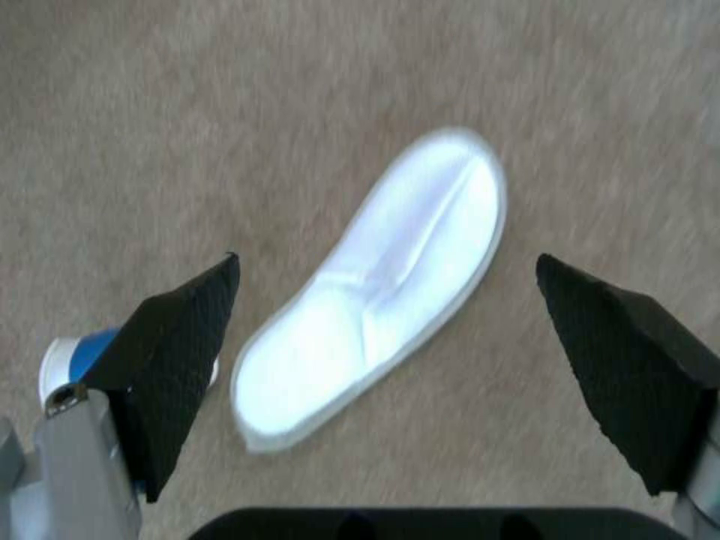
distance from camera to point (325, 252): 14.9in.
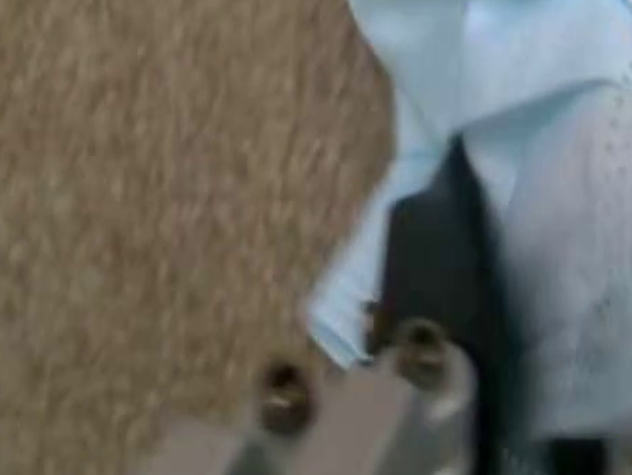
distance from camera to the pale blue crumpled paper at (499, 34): 4.7in.
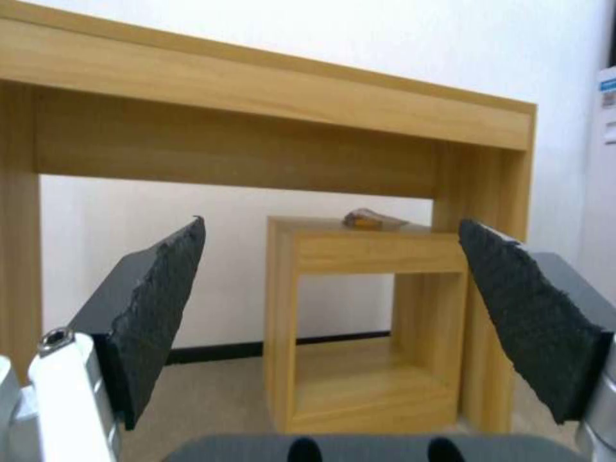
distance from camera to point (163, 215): 48.8in.
